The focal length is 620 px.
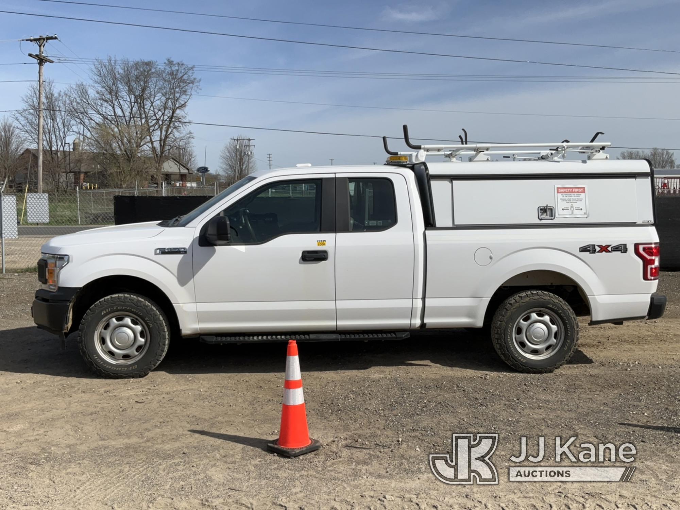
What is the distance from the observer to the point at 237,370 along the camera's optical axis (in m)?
6.32

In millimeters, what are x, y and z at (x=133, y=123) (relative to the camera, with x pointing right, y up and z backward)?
(-18060, 11519, -53875)

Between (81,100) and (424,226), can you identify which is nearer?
(424,226)

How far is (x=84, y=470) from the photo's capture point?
13.2ft

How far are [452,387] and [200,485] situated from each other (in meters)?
2.66

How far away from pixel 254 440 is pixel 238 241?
1.97 metres

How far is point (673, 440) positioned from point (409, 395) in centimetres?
205

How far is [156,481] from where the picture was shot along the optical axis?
3.84 m

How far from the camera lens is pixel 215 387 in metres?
5.75

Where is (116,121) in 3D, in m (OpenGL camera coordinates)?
(-19.56, 11.70, -53.91)

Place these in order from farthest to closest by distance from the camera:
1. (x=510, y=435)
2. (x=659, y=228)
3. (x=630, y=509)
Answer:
(x=659, y=228), (x=510, y=435), (x=630, y=509)

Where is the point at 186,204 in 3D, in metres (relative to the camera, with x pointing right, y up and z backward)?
(-3.66, 1.21, -14.70)

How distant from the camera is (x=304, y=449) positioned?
4.20 metres

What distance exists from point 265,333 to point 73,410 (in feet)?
5.82

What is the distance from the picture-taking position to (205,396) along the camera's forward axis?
5.50 m

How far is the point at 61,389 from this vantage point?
567cm

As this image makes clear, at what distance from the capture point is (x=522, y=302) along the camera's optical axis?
5.96 m

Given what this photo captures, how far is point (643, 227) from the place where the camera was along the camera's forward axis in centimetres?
595

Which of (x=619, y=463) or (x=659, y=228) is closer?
(x=619, y=463)

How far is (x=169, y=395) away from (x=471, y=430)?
8.74 ft

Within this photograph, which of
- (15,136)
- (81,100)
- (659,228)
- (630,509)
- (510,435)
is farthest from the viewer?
(15,136)

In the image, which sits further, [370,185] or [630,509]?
[370,185]

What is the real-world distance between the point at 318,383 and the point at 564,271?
2.58 metres
